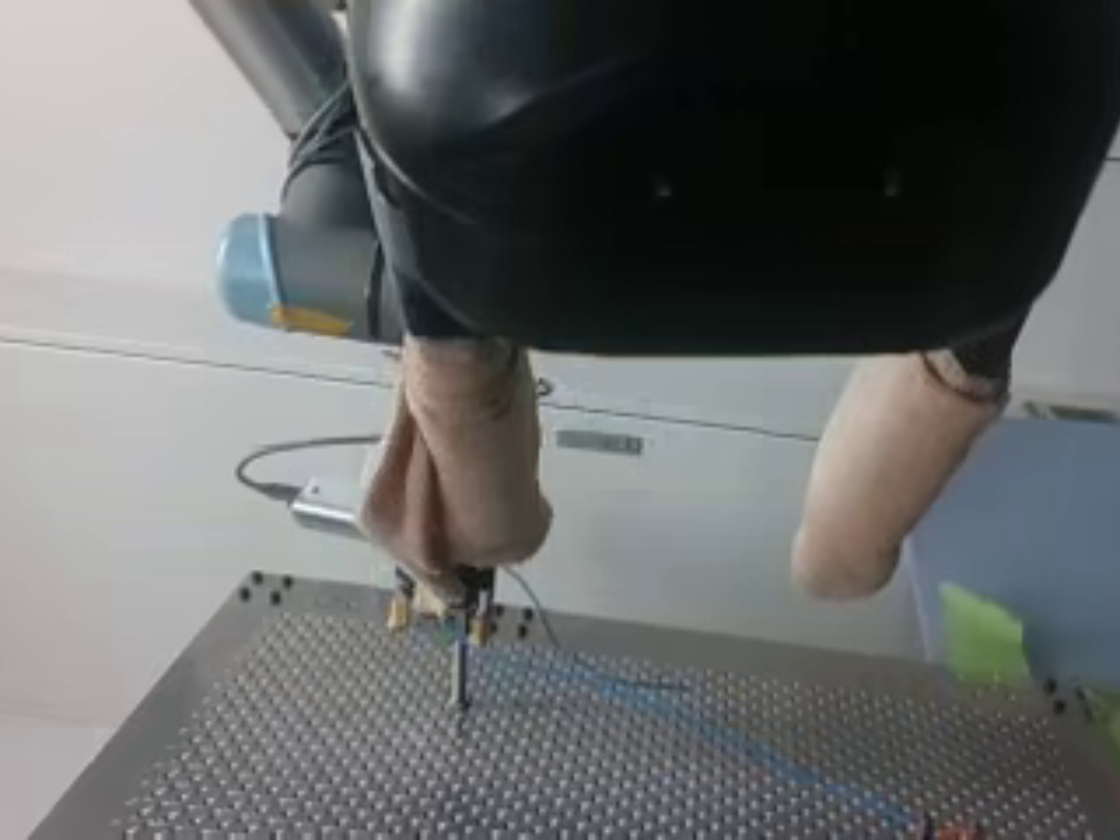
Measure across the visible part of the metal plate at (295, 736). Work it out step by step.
True size ≈ 81.5 cm
Edges: (142, 706), (1076, 710)
Apparent size = √((1076 - 142)² + (710 - 706)²) = 934 px
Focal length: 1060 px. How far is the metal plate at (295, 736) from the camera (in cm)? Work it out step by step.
Depth = focal length × true size / apparent size = 1060 × 81.5 / 934 = 92.5 cm
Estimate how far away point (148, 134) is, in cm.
153.5
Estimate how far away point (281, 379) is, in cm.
146.4
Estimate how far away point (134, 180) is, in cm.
156.7
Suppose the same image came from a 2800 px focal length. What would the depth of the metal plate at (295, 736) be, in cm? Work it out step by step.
Depth = focal length × true size / apparent size = 2800 × 81.5 / 934 = 244.3 cm
